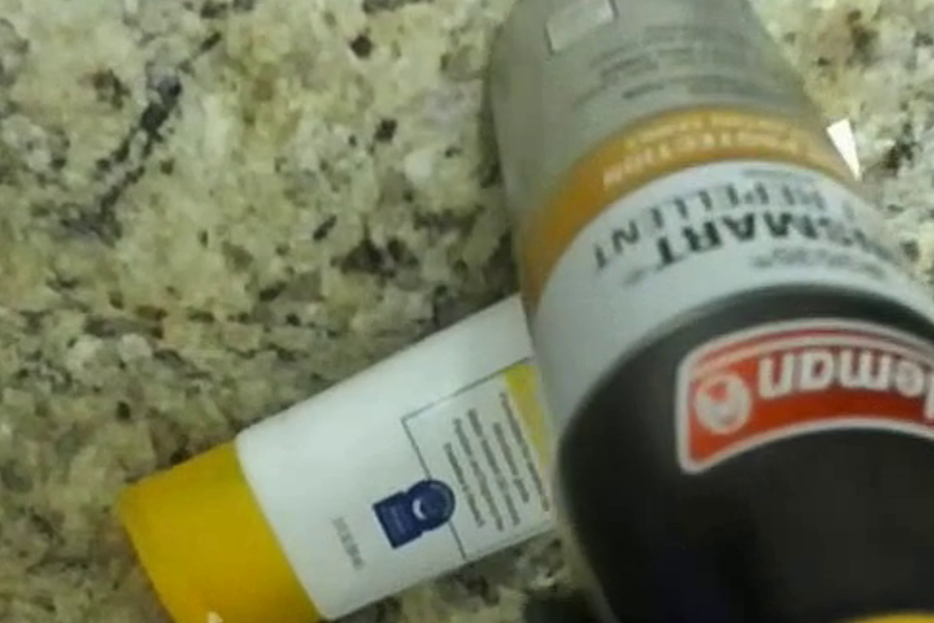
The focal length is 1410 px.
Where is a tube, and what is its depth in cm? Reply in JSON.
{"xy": [383, 485], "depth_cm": 27.1}
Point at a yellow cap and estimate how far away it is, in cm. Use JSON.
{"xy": [204, 543], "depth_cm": 26.8}
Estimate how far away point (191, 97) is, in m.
0.261
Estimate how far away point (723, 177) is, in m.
0.171
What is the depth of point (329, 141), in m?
0.268
